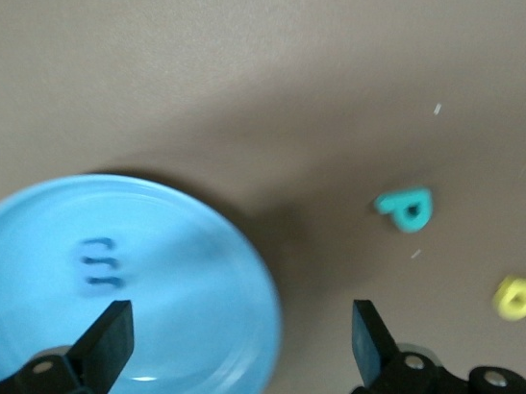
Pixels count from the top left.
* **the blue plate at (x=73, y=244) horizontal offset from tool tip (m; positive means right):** -0.11
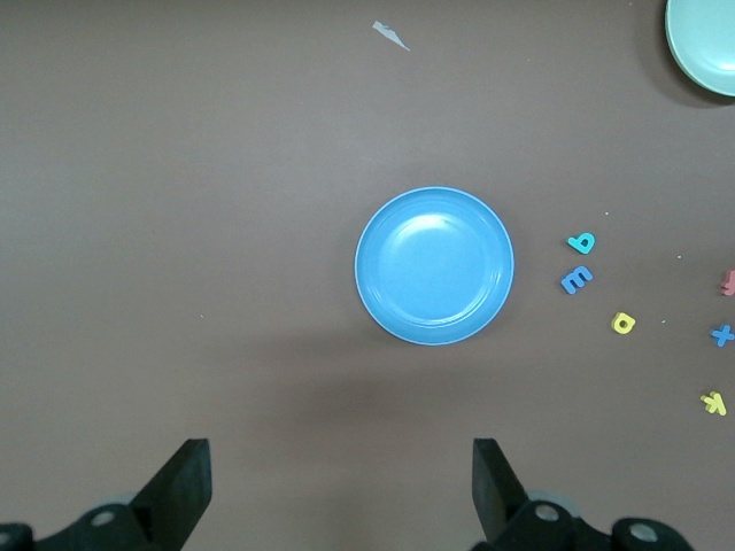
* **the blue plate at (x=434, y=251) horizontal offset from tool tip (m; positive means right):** 0.09
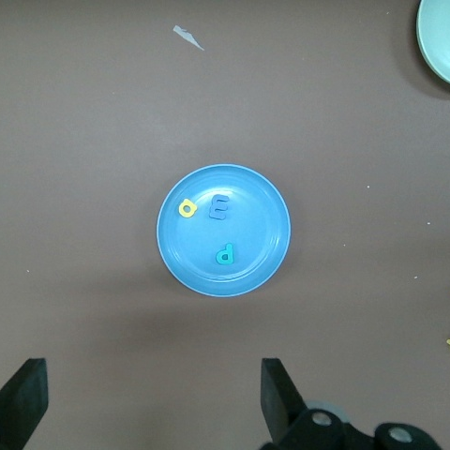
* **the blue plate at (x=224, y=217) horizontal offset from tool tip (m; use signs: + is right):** 0.08
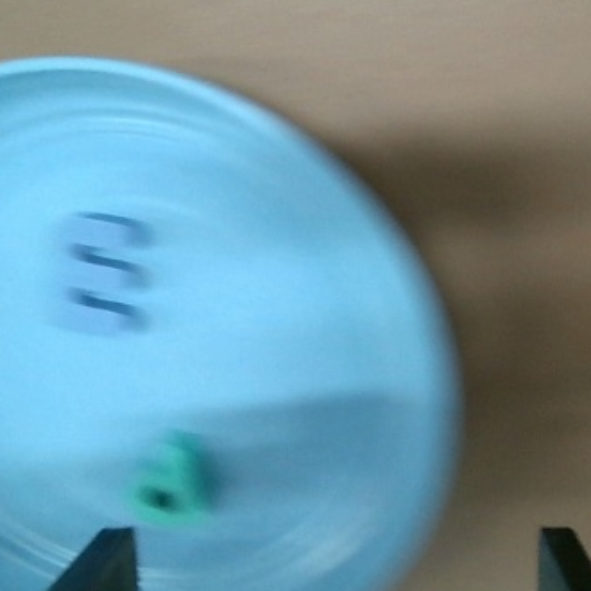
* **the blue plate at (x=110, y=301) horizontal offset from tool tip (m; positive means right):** -0.07
